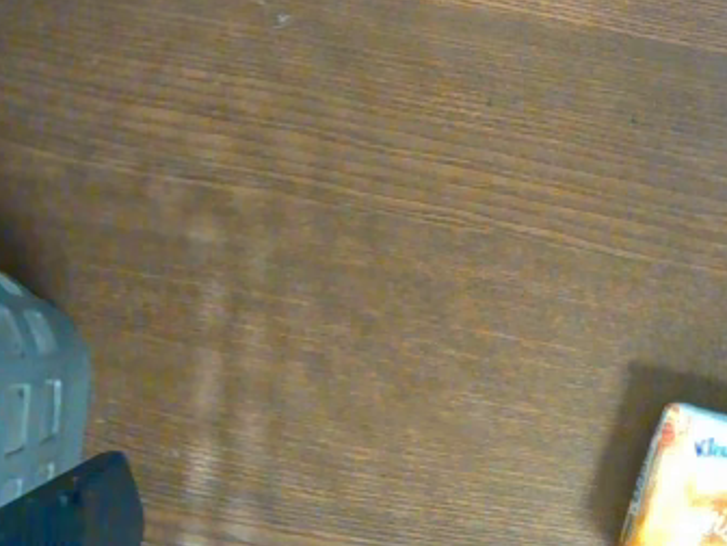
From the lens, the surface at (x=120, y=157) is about 34.7 centimetres away.
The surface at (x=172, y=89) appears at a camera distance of 34.5 centimetres.
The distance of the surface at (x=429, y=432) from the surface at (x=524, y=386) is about 4.7 centimetres.
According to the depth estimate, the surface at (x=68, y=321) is 33.7 centimetres from the camera.
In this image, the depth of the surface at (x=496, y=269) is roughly 31.5 centimetres.
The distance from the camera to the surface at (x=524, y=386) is 31.0 centimetres.
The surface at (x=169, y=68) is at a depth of 34.6 centimetres.
